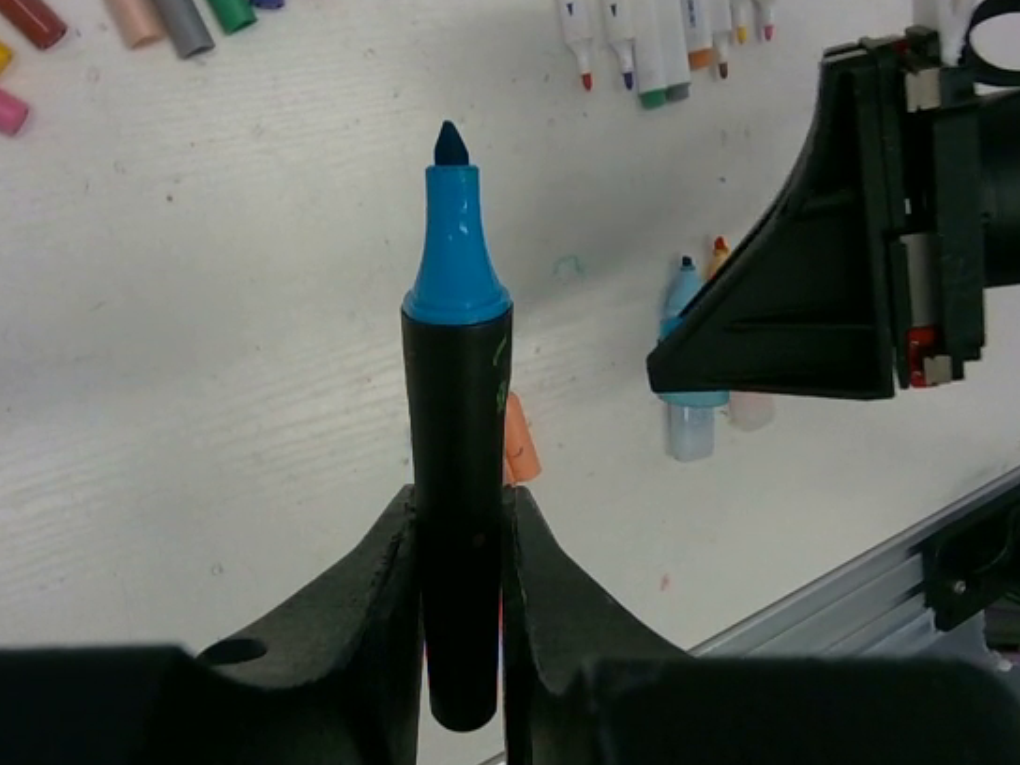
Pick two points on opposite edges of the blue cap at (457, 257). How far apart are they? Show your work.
Physical span ≈ 2.3 cm
Edges: (457, 165), (457, 325)
Span in the image = 325 - 165 = 160 px
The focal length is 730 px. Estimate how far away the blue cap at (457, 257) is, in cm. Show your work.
Distance from the camera = focal length · physical span / span in the image = 730 · 2.3 / 160 = 10.5 cm
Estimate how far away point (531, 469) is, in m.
0.321
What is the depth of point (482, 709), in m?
0.133
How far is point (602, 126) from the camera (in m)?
0.333
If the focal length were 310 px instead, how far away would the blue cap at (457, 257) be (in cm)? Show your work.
Distance from the camera = focal length · physical span / span in the image = 310 · 2.3 / 160 = 4.5 cm
